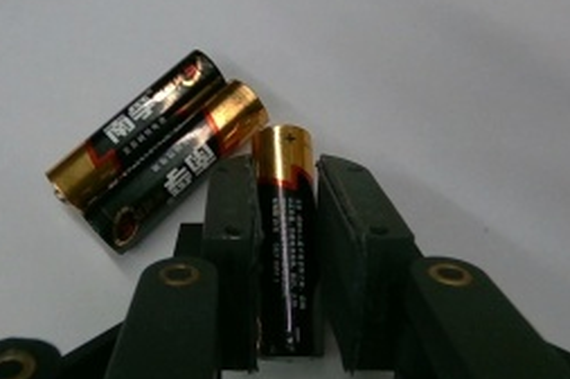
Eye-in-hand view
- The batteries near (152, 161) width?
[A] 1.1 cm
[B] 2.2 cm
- [A] 1.1 cm
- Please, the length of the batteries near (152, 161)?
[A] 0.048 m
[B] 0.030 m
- [A] 0.048 m
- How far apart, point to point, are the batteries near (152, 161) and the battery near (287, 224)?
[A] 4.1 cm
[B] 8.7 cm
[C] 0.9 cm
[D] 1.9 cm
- [A] 4.1 cm
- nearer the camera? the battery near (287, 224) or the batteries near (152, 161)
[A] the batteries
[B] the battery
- [B] the battery
